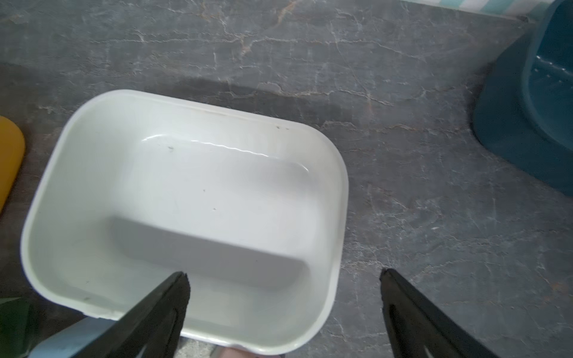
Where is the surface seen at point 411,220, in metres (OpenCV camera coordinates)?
(0.141, 0.048, 0.218)

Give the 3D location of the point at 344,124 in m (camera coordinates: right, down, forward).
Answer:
(0.074, -0.054, 0.240)

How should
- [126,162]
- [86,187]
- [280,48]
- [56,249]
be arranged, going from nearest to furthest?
[56,249] → [86,187] → [126,162] → [280,48]

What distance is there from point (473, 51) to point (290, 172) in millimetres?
282

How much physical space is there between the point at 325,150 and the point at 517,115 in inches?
7.12

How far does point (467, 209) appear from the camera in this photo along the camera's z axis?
22.1cm

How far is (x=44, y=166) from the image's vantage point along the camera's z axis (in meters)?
0.232

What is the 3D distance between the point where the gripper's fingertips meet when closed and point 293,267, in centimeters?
12.1

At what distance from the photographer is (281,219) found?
0.710 ft

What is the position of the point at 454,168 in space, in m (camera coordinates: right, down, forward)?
(0.198, -0.005, 0.230)

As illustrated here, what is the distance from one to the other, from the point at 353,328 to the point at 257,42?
1.072 ft

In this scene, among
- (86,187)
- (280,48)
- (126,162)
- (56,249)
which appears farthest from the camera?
(280,48)

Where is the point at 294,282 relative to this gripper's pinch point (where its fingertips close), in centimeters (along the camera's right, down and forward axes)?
(1.2, 5.4, 11.1)

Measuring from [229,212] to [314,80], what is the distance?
7.12 inches

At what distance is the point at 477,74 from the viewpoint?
0.253 metres

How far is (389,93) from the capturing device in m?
0.248

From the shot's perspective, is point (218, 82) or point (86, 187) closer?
point (86, 187)

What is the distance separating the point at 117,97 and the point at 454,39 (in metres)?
0.401

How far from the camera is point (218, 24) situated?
26.8cm

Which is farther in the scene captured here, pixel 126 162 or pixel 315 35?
pixel 315 35

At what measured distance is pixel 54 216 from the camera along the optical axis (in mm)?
172

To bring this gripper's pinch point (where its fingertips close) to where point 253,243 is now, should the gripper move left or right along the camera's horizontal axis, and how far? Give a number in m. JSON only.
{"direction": "left", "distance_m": 0.031}

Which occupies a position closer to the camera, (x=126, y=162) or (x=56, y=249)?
(x=56, y=249)

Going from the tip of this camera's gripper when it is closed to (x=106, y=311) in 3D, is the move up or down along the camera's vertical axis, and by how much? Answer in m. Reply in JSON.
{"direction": "down", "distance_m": 0.044}

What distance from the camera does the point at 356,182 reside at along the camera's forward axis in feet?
0.742

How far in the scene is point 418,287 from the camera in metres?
0.206

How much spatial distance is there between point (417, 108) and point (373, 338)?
0.243 m
